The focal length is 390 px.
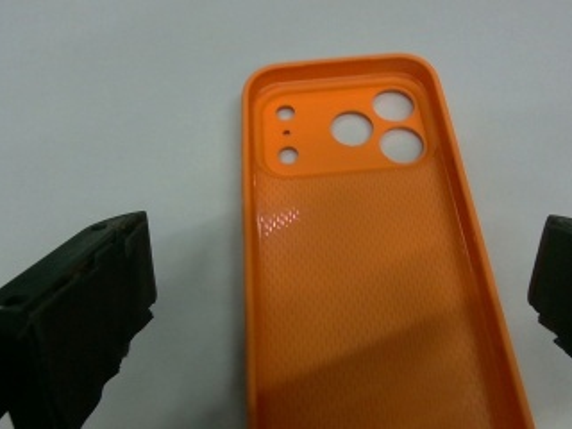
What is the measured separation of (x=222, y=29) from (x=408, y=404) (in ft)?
0.572

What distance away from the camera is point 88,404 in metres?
0.067

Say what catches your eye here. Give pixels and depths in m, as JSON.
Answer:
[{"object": "case", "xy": [365, 249], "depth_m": 0.131}]

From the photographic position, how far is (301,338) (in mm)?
121

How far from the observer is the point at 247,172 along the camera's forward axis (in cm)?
13.7

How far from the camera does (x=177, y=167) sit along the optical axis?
0.154 metres

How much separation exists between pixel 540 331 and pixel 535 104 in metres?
0.091

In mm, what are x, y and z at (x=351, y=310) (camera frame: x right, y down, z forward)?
(21, 31, 123)

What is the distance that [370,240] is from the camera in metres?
0.132

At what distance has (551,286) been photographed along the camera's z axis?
0.078 metres

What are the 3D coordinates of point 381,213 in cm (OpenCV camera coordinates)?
(3.4, 0.0, 13.6)

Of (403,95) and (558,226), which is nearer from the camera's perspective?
(558,226)

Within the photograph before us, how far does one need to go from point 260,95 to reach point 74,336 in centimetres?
12.0

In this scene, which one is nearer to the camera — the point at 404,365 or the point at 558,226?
the point at 558,226

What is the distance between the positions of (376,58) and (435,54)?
31 mm

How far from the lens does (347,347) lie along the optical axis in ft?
0.389

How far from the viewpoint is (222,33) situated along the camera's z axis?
0.184 metres

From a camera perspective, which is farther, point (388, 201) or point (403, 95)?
point (403, 95)
